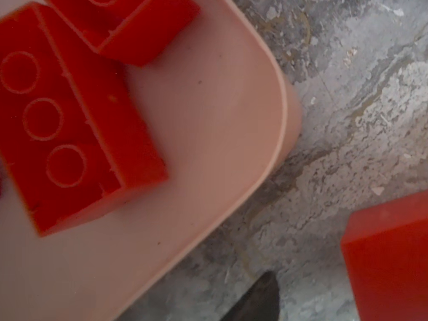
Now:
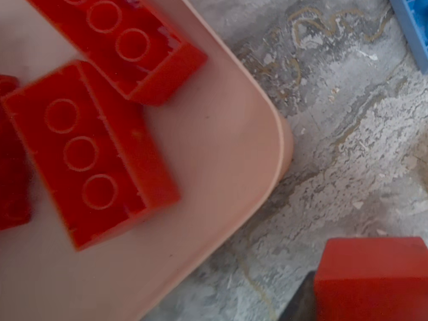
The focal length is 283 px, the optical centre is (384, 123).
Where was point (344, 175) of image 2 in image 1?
[362, 154]
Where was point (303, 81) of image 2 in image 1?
[313, 40]
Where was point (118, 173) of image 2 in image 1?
[88, 144]
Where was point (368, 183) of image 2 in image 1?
[391, 164]
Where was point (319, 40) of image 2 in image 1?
out of view
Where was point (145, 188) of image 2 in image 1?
[120, 163]
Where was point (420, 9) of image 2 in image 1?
out of view
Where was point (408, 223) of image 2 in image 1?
out of view
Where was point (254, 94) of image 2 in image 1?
[255, 54]
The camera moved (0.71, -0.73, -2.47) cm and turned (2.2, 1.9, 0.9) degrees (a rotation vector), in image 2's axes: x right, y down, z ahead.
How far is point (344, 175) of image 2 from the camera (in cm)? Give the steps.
Same point in image 1: (362, 154)
Lens distortion: small, but non-square pixels can throw off triangulation
Depth by eye ≈ 14.1 cm
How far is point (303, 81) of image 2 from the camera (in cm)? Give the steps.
Same point in image 1: (313, 40)
Lens distortion: small, but non-square pixels can throw off triangulation
Depth by eye ≈ 14.3 cm
